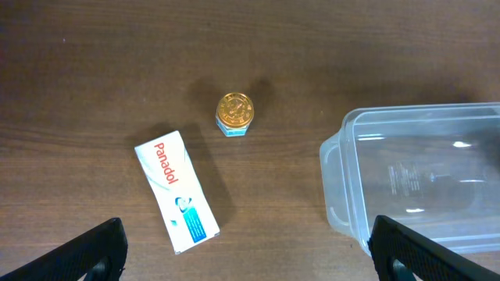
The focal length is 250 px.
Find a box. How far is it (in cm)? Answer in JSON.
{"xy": [191, 225], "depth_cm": 25.9}
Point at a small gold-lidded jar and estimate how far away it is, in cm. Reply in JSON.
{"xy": [235, 108], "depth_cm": 27.1}
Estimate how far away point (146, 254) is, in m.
0.28
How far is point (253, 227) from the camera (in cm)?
29.6
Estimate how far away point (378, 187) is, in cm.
32.1
